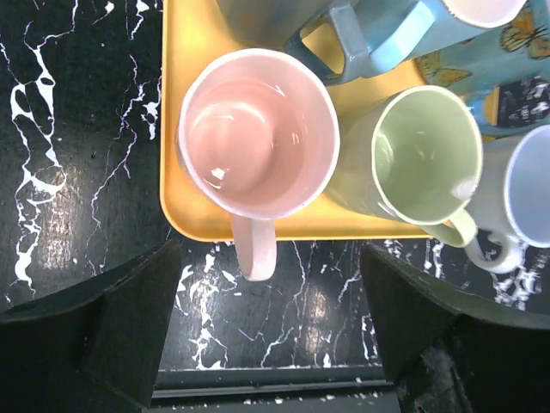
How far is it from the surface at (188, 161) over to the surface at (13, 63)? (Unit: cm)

15.3 centimetres

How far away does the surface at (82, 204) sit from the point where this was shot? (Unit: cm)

23.1 centimetres

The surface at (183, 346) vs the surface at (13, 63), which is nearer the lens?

The surface at (13, 63)

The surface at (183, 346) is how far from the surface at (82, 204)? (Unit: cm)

13.0 centimetres

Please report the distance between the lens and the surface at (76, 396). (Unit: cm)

7.2 centimetres

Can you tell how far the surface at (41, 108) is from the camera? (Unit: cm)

21.9 centimetres

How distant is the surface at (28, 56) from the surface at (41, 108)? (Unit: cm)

3.3 centimetres

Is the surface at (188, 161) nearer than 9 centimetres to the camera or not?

No

